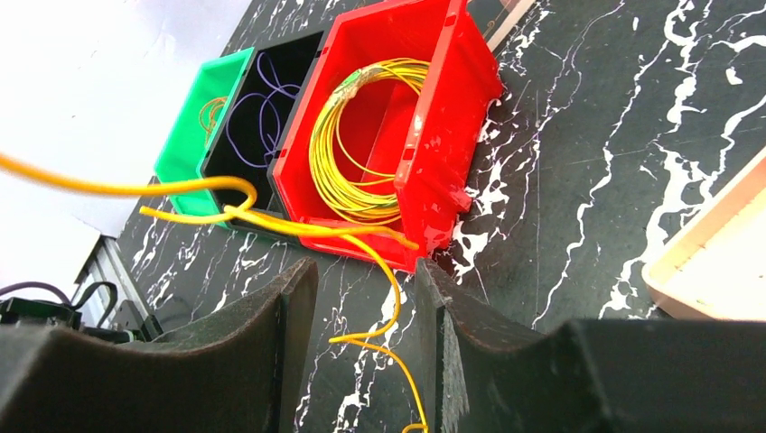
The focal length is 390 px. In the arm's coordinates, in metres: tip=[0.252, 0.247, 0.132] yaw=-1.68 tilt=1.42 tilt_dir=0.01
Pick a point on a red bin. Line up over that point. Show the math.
Red bin: pixel (421, 128)
Where the gripper would land: (488, 326)
Gap right in the picture ~ 0.010 m, ignoring height (the point only appears left of the landing spot because of the viewpoint)
Gap up in the picture ~ 0.090 m
Picture right, in the arm's axes = (cos(yaw), sin(yaw)) = (cos(-1.68), sin(-1.68)) = (-0.109, -0.994)
Picture up, in the arm's axes = (-sin(yaw), cos(yaw)) = (0.994, -0.109)
Move = gap right * picture right + gap up * picture up = 0.010 * (-0.109, -0.994) + 0.090 * (0.994, -0.109) = (0.088, -0.020) m
New position = tip + move = (0.252, 0.247) + (0.088, -0.020) = (0.340, 0.227) m
Length of the move = sqrt(0.088**2 + (-0.020)**2) = 0.090 m
Lined up before moving (within 0.02 m)? 0.090 >= 0.02, so no
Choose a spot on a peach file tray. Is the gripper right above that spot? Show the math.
Peach file tray: pixel (705, 274)
Where the gripper would land: (488, 326)
Gap right in the picture ~ 0.108 m
Gap up in the picture ~ 0.006 m
Picture right, in the arm's axes = (cos(yaw), sin(yaw)) = (cos(-1.68), sin(-1.68)) = (-0.109, -0.994)
Picture up, in the arm's axes = (-sin(yaw), cos(yaw)) = (0.994, -0.109)
Move = gap right * picture right + gap up * picture up = 0.108 * (-0.109, -0.994) + 0.006 * (0.994, -0.109) = (-0.006, -0.108) m
New position = tip + move = (0.252, 0.247) + (-0.006, -0.108) = (0.246, 0.139) m
Length of the move = sqrt((-0.006)**2 + (-0.108)**2) = 0.108 m
Lined up (within 0.02 m)? 0.108 >= 0.02, so no
